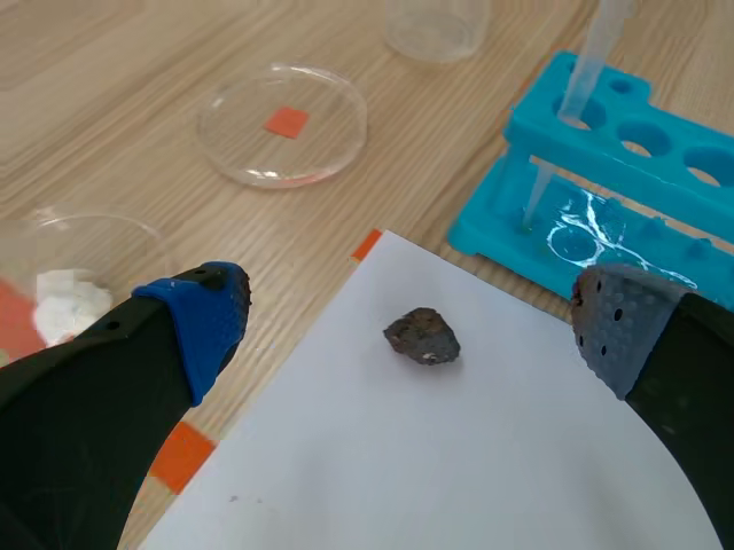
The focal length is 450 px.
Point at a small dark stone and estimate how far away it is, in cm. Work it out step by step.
Pixel: (422, 337)
Endpoints: (405, 314), (438, 363)
Apparent span = √((438 - 405)² + (363 - 314)²) = 59 px
Actual span ≈ 2.3 cm
Depth = focal length × actual span / apparent span = 450 × 2.3 / 59 = 17.5 cm
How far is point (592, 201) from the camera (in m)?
0.21
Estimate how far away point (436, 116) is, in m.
0.26
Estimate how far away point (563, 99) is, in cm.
14.3
